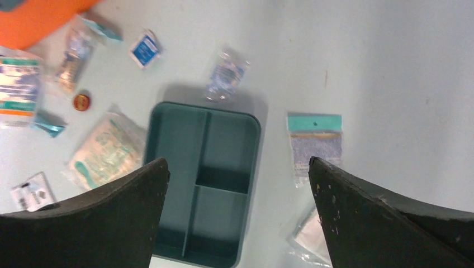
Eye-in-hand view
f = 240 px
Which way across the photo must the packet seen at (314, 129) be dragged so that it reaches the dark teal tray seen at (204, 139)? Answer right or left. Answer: left
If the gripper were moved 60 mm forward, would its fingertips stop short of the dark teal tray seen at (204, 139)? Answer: yep
